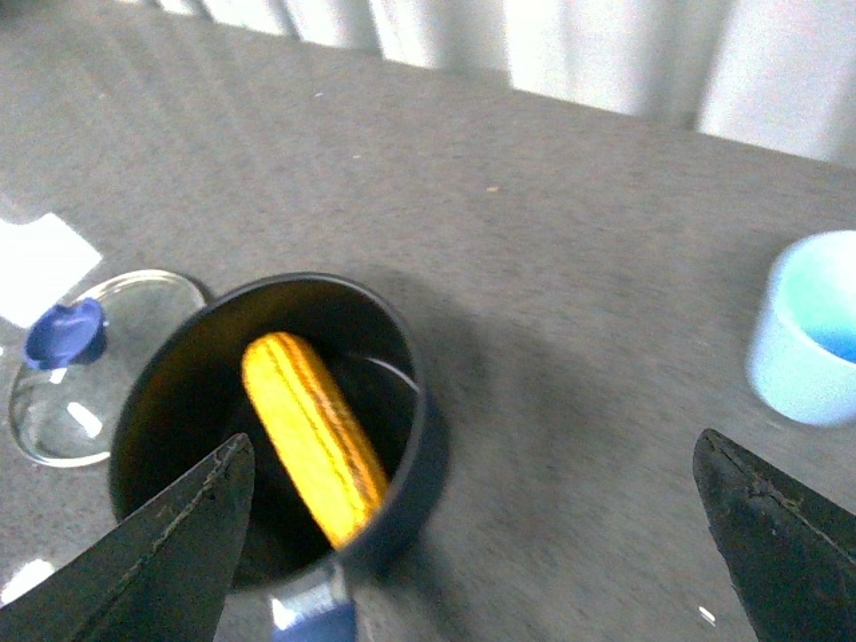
Q1. Would nudging the camera rightward bring the lid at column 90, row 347 closer to the middle of the view?
A1. no

Q2. Suppose I mirror this picture across its horizontal axis. Would the lid then appear on the left or right?
A2. left

